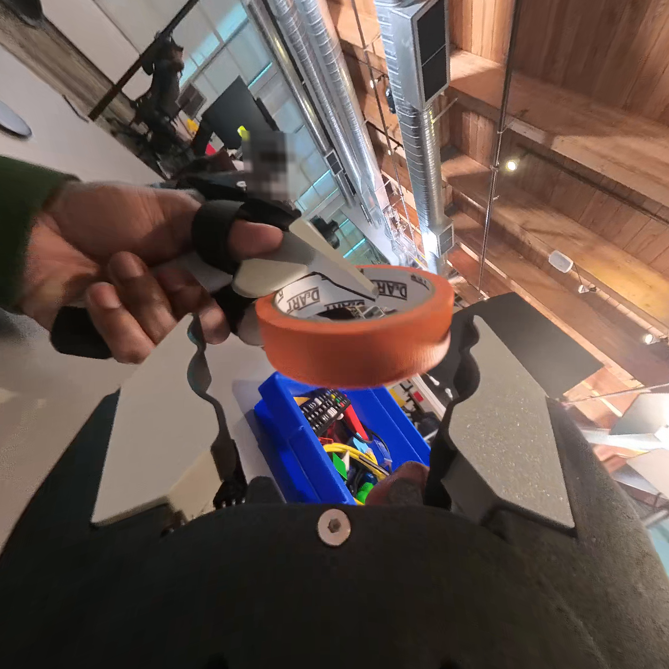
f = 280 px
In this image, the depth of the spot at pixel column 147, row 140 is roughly 345.5 cm.
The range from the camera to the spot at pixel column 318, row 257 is 15.9 cm.
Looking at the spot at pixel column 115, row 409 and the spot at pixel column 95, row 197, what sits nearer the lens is the spot at pixel column 115, row 409.
